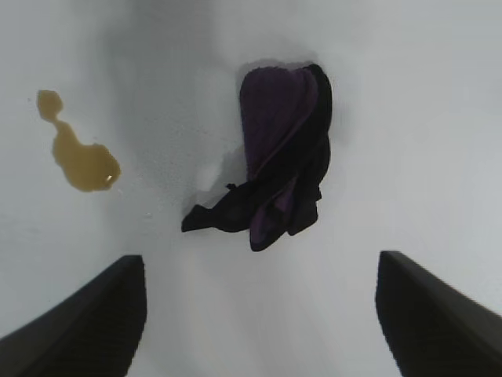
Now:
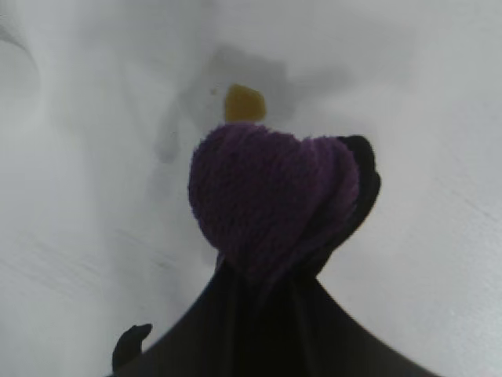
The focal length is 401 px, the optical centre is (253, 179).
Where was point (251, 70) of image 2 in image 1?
[43, 74]
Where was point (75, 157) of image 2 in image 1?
out of view
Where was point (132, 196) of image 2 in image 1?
[1, 187]
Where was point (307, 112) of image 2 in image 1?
[86, 93]
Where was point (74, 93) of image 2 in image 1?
out of view
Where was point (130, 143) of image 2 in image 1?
out of view
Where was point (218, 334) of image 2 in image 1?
on the gripper
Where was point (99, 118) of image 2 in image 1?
out of view
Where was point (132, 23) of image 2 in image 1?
out of view
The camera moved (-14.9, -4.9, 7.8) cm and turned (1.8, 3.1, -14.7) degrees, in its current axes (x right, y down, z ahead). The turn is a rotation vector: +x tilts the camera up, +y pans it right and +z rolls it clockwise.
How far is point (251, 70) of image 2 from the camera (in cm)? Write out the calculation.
Match in image 1: (43, 74)
Lens distortion: small
Without the rotation = (43, 74) rotated by (-1.8, -3.1, 14.7) degrees = (50, 31)
Disparity in x = 50 - 251 = -201 px
Pixels from centre = 50 - 253 = -203 px
Depth = (focal length * move right - pixels from centre * move ahead) / disparity = (401 * (-14.9) - (-203) * 7.8) / (-201) = (-5974.9 - (-1583.4)) / (-201) = -4391.5 / (-201) = 21.8 cm
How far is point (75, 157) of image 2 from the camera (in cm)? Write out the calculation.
Match in image 1: out of view, so can't triangulate
Estimated depth ~ 25.8 cm
